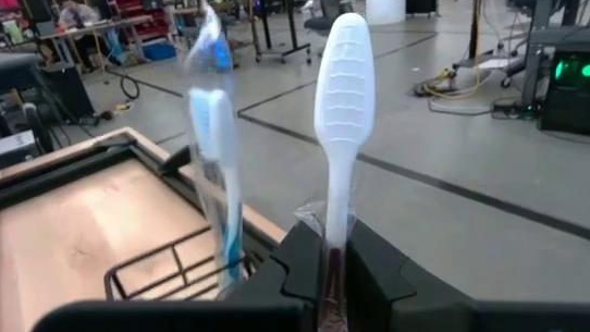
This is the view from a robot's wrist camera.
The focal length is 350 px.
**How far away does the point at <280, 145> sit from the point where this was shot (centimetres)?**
252.7 cm

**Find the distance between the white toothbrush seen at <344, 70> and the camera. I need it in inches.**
3.3 in

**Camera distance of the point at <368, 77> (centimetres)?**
8.6 cm

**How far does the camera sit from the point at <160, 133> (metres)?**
3.056 m

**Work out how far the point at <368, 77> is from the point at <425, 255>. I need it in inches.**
58.8 in

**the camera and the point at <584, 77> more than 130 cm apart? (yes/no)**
yes

